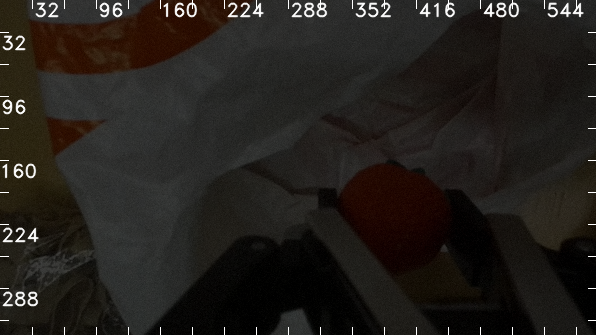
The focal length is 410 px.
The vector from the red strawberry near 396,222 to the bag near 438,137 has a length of 14.4 cm.
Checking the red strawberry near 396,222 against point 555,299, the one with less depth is point 555,299.
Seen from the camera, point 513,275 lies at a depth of 9.8 cm.
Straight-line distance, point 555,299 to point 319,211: 6.8 cm.
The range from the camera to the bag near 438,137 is 26.1 cm.
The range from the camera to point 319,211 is 13.3 cm.
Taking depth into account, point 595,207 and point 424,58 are 14.9 cm apart.
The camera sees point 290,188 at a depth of 31.5 cm.
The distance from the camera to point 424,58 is 27.2 cm.
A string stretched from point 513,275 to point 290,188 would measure 22.5 cm.
